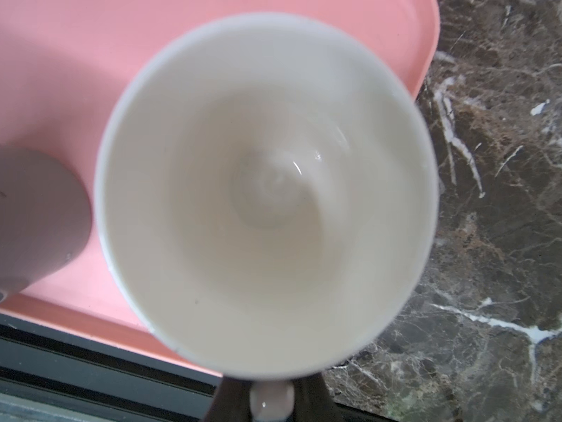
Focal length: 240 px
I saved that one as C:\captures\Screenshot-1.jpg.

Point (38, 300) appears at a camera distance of 15.4 centimeters.
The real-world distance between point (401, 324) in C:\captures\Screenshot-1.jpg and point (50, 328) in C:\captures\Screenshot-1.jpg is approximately 25.9 centimeters.
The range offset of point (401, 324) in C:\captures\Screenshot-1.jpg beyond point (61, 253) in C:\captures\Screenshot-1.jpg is 6.0 centimeters.
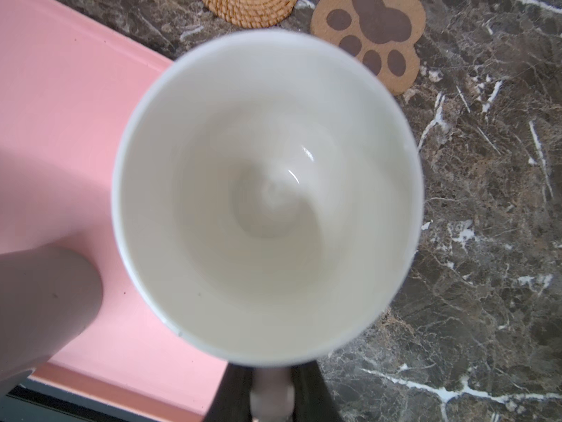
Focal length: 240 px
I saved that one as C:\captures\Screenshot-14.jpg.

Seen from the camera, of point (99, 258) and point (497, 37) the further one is point (497, 37).
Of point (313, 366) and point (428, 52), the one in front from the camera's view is point (313, 366).
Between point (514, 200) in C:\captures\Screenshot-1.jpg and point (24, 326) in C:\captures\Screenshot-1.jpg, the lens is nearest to point (24, 326) in C:\captures\Screenshot-1.jpg.
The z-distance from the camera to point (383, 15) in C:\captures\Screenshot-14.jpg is 23.7 centimeters.
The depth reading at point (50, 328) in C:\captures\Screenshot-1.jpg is 16.0 centimeters.
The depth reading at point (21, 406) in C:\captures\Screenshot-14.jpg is 19.4 centimeters.
